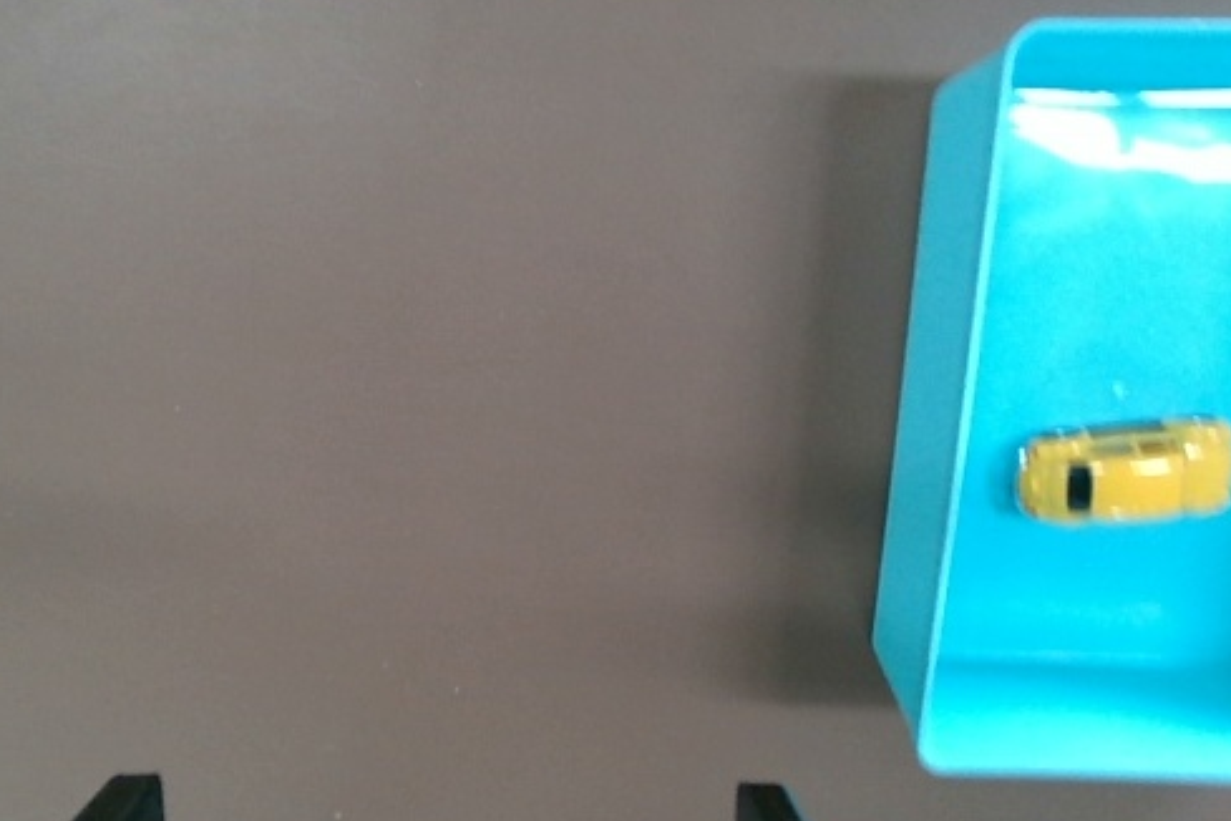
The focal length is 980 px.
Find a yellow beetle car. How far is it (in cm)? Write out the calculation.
Pixel: (1161, 469)
Endpoints: (1122, 427), (1132, 519)
Size in pixels = √((1132 − 1122)² + (519 − 427)²) = 93 px
Real size ≈ 4.6 cm
Distance from the camera = focal length × real size ÷ size in pixels = 980 × 4.6 ÷ 93 = 48.5 cm
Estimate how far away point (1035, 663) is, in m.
0.529
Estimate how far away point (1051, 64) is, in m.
0.418
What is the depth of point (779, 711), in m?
0.546
